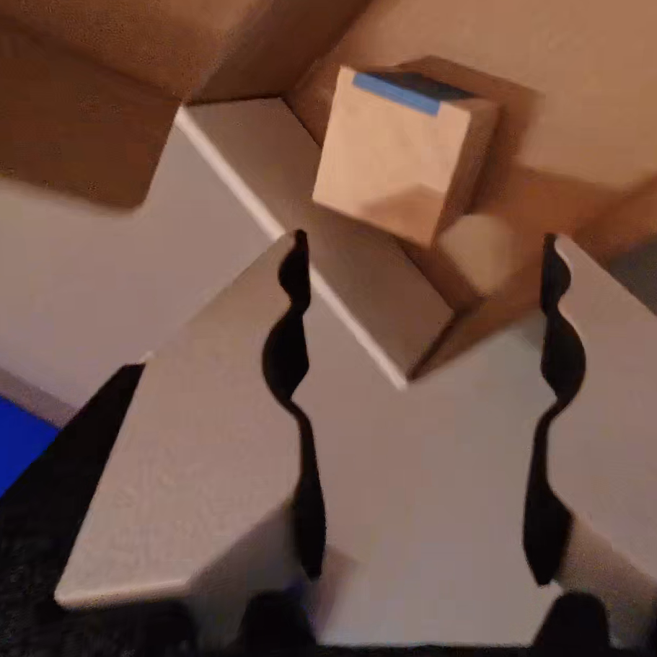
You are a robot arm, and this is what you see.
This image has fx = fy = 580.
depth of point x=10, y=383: 0.362 m
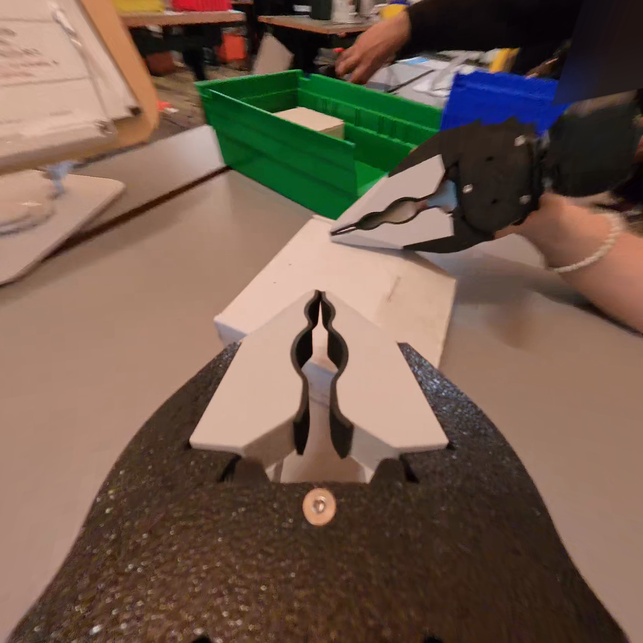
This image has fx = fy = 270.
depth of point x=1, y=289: 0.257 m
